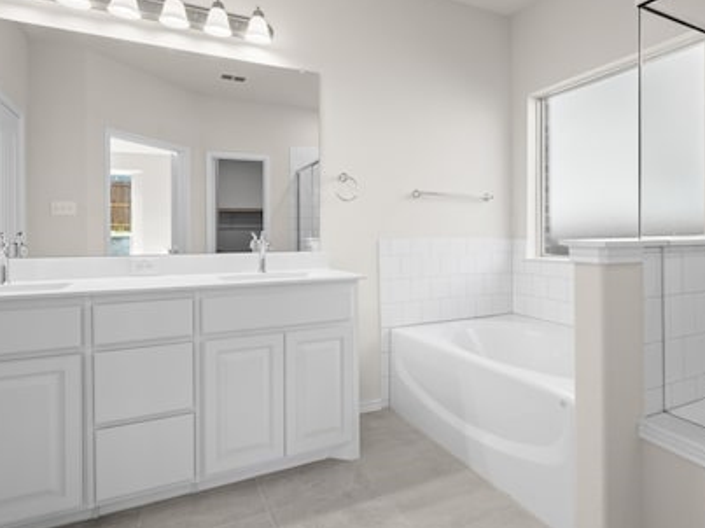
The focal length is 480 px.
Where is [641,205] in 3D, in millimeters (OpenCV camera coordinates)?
(1272, -258, 1968)

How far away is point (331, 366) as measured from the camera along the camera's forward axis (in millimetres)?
2270

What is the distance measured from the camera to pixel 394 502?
1.97 meters

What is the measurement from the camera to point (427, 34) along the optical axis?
3.01 m

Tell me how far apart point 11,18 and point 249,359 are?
5.93ft

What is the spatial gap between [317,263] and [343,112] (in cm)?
90

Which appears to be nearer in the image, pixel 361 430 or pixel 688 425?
pixel 688 425

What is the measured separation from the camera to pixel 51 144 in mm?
2232

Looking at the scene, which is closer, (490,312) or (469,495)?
(469,495)

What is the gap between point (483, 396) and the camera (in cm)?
209

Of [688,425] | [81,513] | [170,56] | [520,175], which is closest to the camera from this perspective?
[688,425]

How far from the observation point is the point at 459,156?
315cm

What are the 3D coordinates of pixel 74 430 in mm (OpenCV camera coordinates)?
(-991, 598, 1857)

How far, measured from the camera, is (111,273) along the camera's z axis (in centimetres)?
235

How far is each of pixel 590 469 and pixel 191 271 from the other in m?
1.99

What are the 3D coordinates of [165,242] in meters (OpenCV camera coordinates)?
(-0.92, -0.12, 2.47)

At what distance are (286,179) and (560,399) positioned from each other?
1784mm

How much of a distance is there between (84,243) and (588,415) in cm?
222

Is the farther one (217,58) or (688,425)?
(217,58)

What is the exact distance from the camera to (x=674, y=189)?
2.11m

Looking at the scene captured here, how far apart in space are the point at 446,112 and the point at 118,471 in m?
2.62

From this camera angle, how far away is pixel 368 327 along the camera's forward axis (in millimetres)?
2940

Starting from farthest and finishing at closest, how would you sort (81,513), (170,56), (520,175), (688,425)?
(520,175), (170,56), (81,513), (688,425)
